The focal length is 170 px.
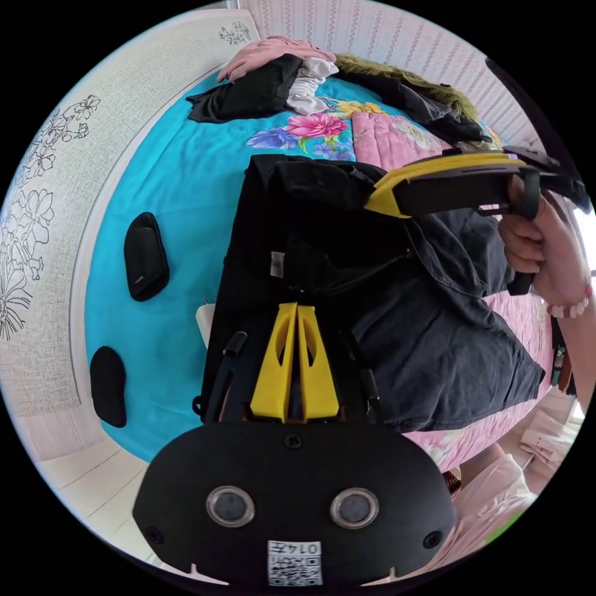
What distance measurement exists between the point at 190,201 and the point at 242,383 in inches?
10.40

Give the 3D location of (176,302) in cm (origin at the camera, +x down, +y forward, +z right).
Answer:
(-0.3, 19.1, -15.9)

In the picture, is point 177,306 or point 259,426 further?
point 177,306

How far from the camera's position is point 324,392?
6.8cm

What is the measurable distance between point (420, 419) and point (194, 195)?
16.90 inches

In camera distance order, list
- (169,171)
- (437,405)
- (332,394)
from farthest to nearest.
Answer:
(169,171) → (437,405) → (332,394)

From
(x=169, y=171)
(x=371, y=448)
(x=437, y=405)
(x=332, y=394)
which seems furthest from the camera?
(x=169, y=171)

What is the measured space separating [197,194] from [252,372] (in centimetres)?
26.5

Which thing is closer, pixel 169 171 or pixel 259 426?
pixel 259 426

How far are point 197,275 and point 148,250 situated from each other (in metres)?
0.09

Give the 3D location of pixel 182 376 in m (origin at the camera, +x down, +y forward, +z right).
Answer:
(0.093, 0.184, -0.152)

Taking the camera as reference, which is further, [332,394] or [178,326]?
[178,326]

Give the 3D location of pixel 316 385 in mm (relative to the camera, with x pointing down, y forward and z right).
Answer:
(35, 71, 7)

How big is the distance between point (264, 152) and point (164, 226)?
190 mm

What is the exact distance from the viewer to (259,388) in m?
0.07

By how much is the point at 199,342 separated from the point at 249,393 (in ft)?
0.52

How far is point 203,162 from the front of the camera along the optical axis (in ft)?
0.67

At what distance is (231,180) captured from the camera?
0.20 metres

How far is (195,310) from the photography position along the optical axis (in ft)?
0.63

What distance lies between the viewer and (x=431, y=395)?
156mm

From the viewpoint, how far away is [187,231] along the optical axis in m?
0.20

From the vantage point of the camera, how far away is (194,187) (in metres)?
0.20

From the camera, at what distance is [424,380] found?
161 millimetres
